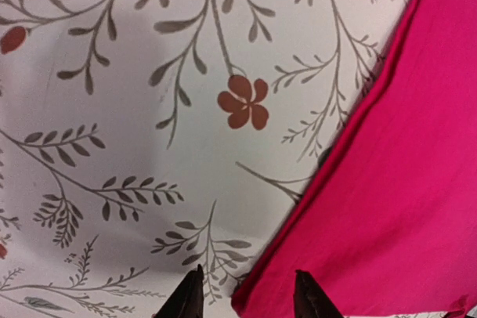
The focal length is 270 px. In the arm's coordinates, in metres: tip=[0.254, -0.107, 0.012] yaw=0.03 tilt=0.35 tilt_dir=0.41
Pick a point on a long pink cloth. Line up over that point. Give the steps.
Long pink cloth: pixel (394, 227)
Going straight down, the gripper lands at: (239, 262)
Error right in the image ≈ 0.087 m
Error up in the image ≈ -0.005 m, after correcting for the viewing angle (in raw pixels, the point is above the landing spot)
Image right, in the arm's axes = (cos(yaw), sin(yaw)) = (cos(0.03), sin(0.03)) = (1.000, 0.030)
Image up, in the arm's axes = (-sin(yaw), cos(yaw)) = (-0.030, 1.000)
Move = error right × image right + error up × image up = 0.087 × (1.000, 0.030) + (-0.005) × (-0.030, 1.000) = (0.087, -0.002) m
New position = tip + move = (0.254, -0.107) + (0.087, -0.002) = (0.341, -0.109) m
Length of the move = √(0.087² + (-0.002)²) = 0.087 m
Lined up to begin with (within 0.02 m)? 0.087 ≥ 0.02, so no
